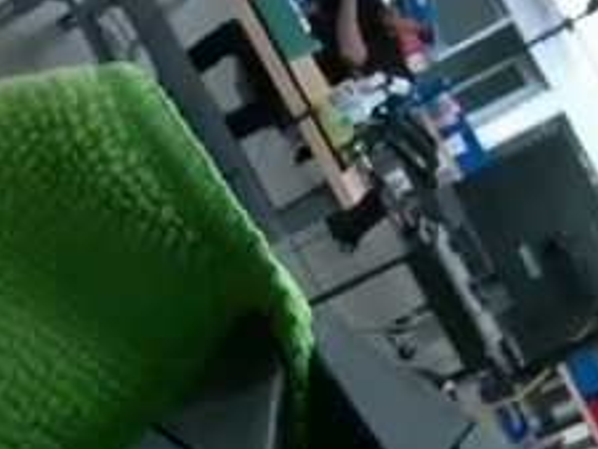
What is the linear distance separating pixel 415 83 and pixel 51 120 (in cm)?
310.6

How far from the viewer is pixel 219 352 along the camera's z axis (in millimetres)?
92

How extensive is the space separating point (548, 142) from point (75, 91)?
3.092 m

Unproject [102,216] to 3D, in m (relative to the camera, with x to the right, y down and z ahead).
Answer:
(-0.024, -0.001, 0.103)

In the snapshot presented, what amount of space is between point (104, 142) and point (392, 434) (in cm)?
5.0

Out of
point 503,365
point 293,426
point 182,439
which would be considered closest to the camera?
point 182,439

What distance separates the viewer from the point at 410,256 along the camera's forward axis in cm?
332.1

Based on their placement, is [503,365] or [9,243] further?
[503,365]

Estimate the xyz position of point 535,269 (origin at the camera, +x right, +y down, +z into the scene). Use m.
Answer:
(0.819, 0.158, 3.121)

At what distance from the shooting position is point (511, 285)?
314.7 cm

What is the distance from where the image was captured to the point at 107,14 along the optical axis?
3.227 metres

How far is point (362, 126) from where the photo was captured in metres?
3.013

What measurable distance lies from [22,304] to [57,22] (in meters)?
3.531

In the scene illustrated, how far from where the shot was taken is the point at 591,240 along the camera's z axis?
3.068 meters

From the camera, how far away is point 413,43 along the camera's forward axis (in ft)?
10.845

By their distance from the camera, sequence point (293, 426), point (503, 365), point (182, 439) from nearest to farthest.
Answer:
point (182, 439) → point (293, 426) → point (503, 365)

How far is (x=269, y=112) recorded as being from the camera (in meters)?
3.042

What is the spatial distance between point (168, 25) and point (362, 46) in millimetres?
690

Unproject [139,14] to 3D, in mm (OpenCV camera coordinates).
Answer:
(-546, -712, 2893)

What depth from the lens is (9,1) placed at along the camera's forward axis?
3.055 m

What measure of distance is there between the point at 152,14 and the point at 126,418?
291.7cm

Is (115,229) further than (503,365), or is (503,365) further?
(503,365)

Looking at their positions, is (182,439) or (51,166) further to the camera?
(51,166)
